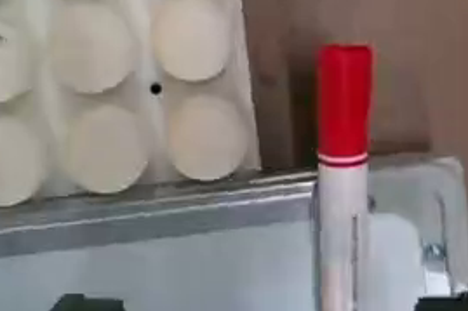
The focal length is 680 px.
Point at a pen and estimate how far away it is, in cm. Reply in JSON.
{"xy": [343, 65], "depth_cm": 19.5}
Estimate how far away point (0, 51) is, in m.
0.199
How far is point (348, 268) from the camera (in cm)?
21.8
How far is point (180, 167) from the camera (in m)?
0.210
